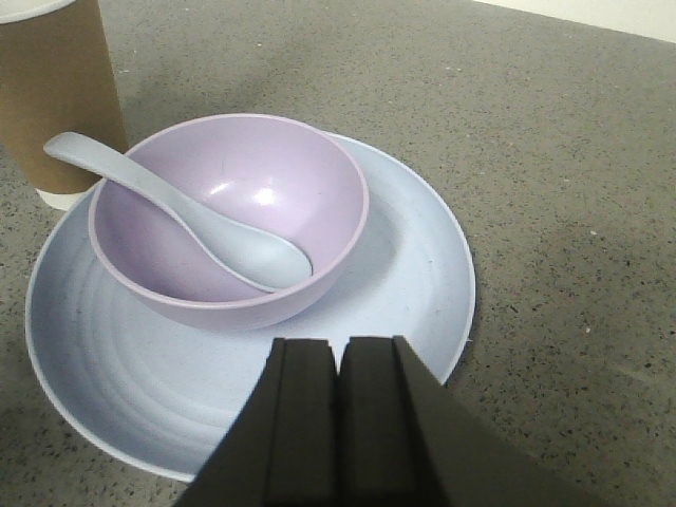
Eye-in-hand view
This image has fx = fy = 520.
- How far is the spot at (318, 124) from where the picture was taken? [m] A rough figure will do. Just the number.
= 0.40
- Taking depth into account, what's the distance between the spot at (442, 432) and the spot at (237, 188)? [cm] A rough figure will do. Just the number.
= 26
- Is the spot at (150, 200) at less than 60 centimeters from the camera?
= yes
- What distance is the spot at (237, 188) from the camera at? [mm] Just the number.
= 314
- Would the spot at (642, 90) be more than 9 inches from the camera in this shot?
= yes
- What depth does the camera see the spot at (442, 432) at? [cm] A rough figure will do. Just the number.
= 8
